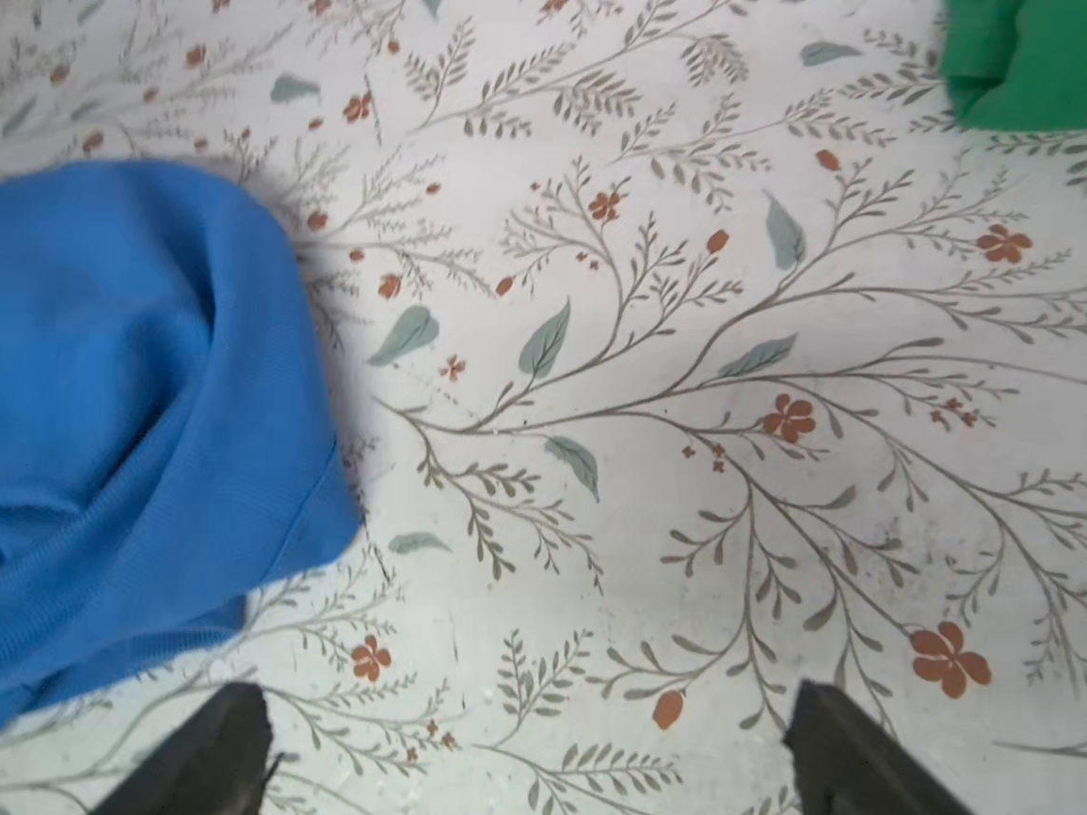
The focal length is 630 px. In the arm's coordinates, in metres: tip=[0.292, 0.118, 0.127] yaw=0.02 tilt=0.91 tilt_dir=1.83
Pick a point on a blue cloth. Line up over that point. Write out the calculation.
Blue cloth: at (77, 378)
Spot straight below the gripper: (634, 686)
Error right in the image ≈ -0.175 m
Error up in the image ≈ 0.092 m
Image right, in the arm's axes = (cos(yaw), sin(yaw)) = (cos(0.02), sin(0.02)) = (1.000, 0.020)
Image up, in the arm's axes = (-sin(yaw), cos(yaw)) = (-0.020, 1.000)
Move = error right × image right + error up × image up = -0.175 × (1.000, 0.020) + 0.092 × (-0.020, 1.000) = (-0.177, 0.088) m
New position = tip + move = (0.292, 0.118) + (-0.177, 0.088) = (0.115, 0.206) m
Length of the move = √((-0.177)² + 0.088²) = 0.198 m
Lined up before the move (within 0.02 m)? 0.198 ≥ 0.02, so no
